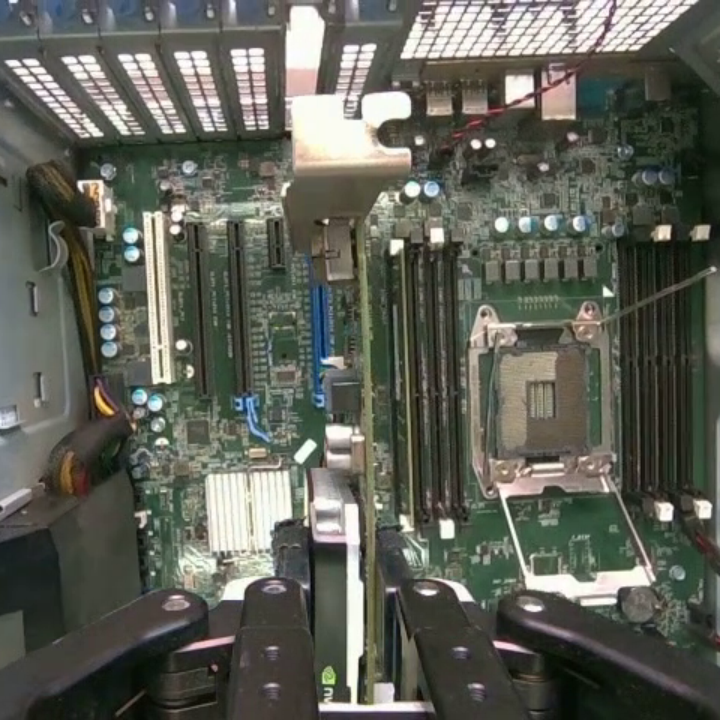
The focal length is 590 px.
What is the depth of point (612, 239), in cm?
31.0
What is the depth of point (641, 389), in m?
0.31
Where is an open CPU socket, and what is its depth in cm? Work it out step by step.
Location: (543, 398)
Edge pixels: (473, 468), (613, 442)
Apparent span = √((613 - 473)² + (468 - 442)²) = 142 px
Real span ≈ 7.7 cm
Depth = focal length × real span / apparent span = 590 × 7.7 / 142 = 32.0 cm
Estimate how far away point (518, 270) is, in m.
0.31
